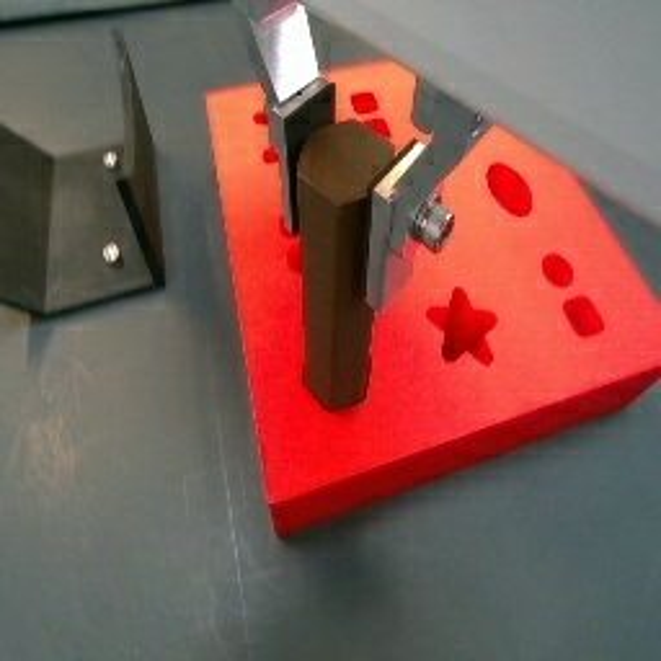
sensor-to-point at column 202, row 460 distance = 23 cm
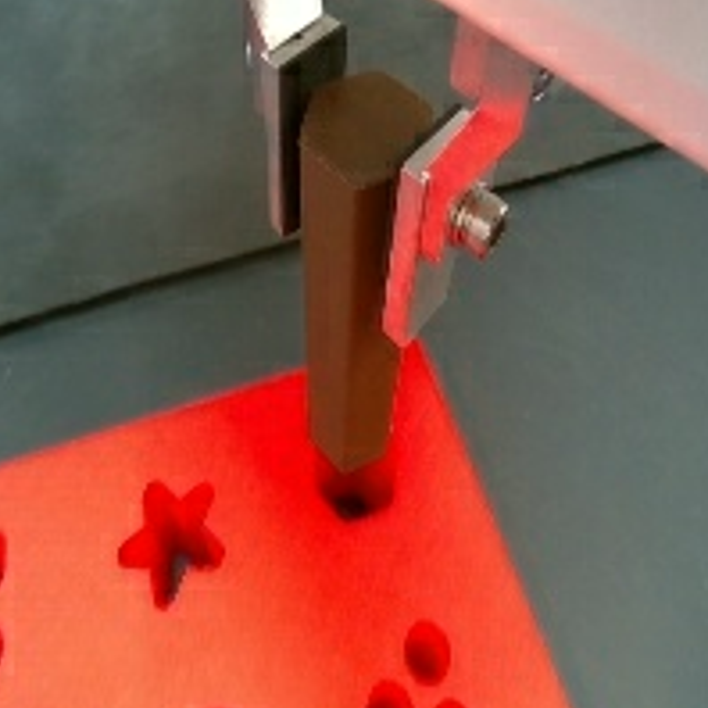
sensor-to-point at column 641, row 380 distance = 31 cm
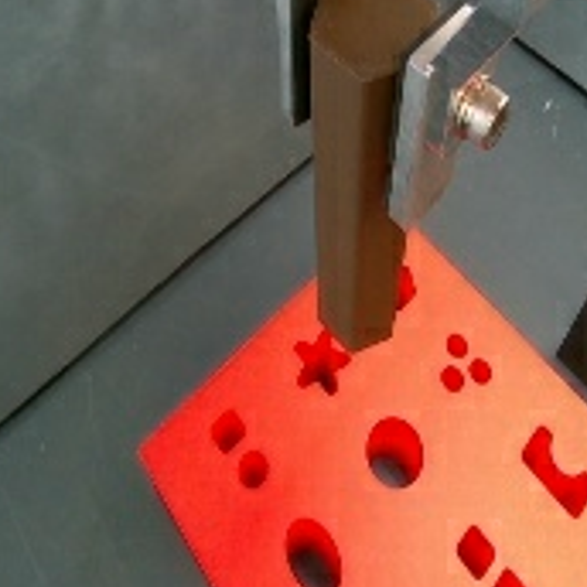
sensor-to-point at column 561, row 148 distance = 51 cm
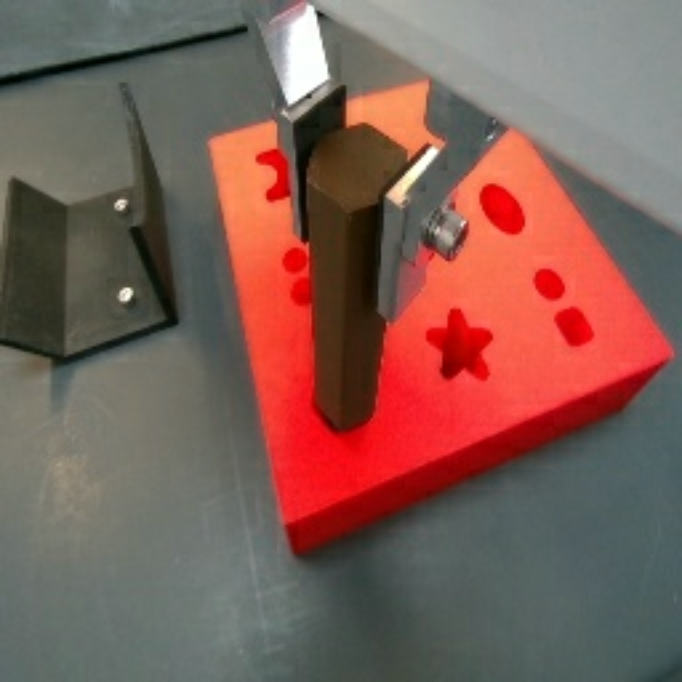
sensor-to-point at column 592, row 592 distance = 22 cm
